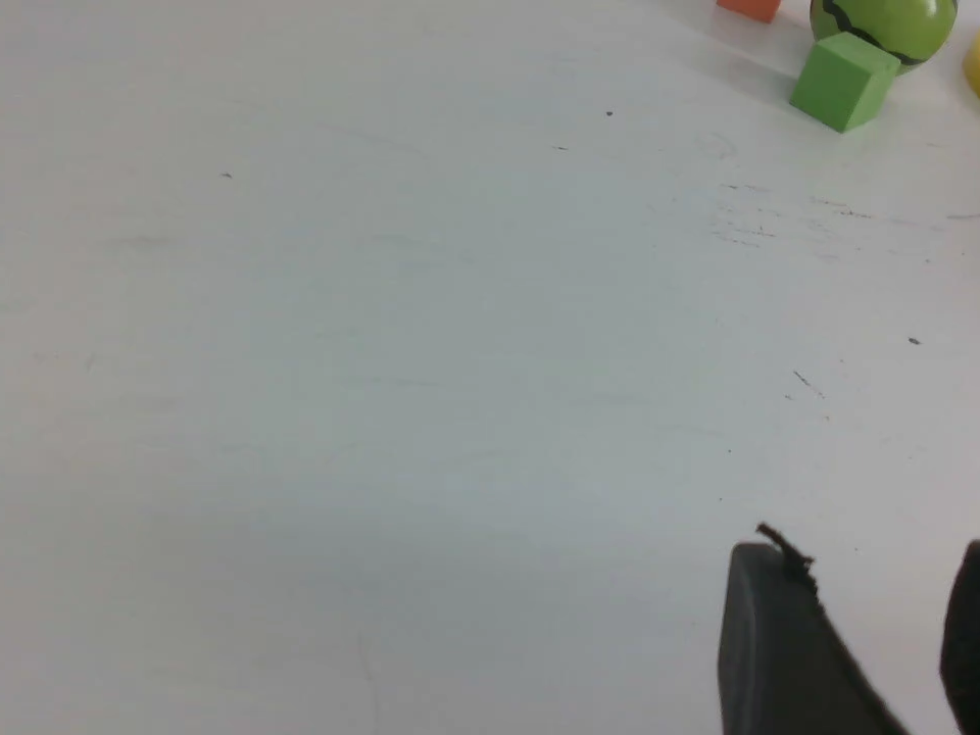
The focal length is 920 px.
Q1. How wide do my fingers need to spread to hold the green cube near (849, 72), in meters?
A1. 0.045

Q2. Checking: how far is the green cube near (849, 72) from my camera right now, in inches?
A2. 18.1

